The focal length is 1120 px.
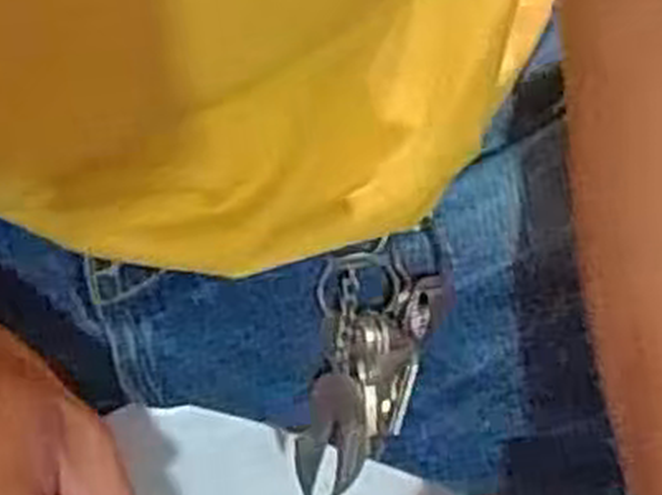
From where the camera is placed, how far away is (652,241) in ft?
0.982

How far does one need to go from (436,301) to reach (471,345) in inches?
0.79

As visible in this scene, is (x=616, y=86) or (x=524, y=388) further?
(x=524, y=388)

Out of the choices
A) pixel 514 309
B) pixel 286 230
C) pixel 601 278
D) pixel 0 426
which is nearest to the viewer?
pixel 0 426

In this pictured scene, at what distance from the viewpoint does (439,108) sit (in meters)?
0.360

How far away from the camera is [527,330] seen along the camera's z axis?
15.36 inches

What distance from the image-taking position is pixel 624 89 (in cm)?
31.2

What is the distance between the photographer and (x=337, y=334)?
1.251ft

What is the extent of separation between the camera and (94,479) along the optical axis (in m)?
0.275

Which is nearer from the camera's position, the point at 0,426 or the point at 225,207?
the point at 0,426

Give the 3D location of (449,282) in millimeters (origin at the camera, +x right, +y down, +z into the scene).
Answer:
(41, 12, 388)

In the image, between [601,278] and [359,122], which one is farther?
[359,122]

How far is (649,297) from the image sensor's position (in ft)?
0.973

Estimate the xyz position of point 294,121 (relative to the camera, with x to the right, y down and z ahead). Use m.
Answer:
(-0.011, -0.038, 0.341)

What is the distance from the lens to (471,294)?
1.276 feet

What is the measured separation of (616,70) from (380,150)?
7.9cm

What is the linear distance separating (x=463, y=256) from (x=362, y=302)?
0.039 meters

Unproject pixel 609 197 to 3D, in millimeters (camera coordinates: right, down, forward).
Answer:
(78, -14, 313)

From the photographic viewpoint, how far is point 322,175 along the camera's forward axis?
349 millimetres

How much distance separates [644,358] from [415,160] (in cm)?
10.1

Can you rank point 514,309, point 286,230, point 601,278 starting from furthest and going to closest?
point 514,309 → point 286,230 → point 601,278

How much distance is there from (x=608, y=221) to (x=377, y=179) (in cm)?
7.7
